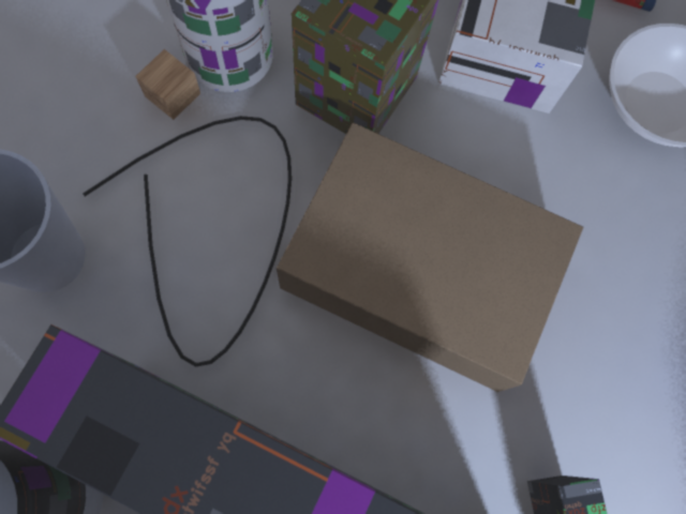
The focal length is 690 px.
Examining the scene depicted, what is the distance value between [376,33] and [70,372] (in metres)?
0.284

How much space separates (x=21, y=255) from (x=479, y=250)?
30.1cm

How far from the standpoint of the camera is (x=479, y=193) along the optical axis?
0.499m

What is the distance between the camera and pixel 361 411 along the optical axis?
51.5 cm

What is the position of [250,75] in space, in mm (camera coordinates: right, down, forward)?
(-76, -148, 561)

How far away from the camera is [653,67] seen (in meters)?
0.600

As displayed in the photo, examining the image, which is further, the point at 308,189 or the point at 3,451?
the point at 308,189

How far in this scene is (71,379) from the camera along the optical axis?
1.115ft

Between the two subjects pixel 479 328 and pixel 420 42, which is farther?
pixel 420 42

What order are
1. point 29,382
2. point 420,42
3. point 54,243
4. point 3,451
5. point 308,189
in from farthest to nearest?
point 308,189
point 420,42
point 54,243
point 3,451
point 29,382

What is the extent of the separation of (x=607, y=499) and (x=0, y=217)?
492 millimetres

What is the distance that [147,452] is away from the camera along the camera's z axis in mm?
332

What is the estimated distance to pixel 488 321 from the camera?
0.473 m

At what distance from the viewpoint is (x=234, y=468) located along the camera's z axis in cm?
33.2

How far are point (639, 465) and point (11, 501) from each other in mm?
424

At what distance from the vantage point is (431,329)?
1.543 ft

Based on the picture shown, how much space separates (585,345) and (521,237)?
0.113 metres

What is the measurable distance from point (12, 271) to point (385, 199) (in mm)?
252

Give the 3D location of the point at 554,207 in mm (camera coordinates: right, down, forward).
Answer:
(174, -41, 567)

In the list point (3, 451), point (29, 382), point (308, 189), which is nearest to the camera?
point (29, 382)

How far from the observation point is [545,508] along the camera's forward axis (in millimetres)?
474

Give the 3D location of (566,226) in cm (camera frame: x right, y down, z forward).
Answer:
(16.1, -2.2, 49.5)

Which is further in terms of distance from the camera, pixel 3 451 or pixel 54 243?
pixel 54 243
